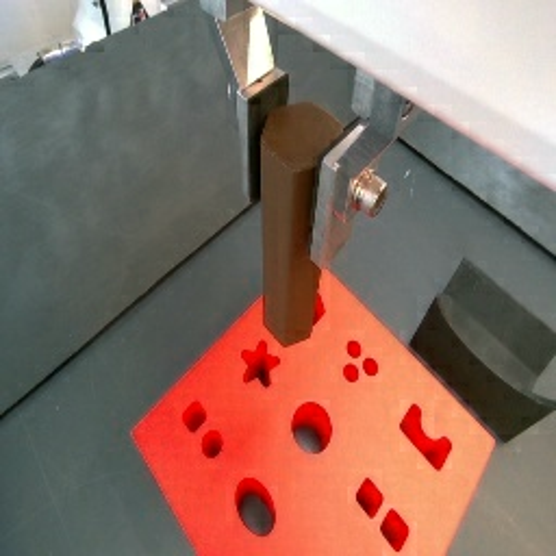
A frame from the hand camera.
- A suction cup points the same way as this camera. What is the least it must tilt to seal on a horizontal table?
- 37°
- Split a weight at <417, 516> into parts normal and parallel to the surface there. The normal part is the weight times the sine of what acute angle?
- 89°
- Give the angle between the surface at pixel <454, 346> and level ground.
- 89°
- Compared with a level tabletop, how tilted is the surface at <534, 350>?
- 53°
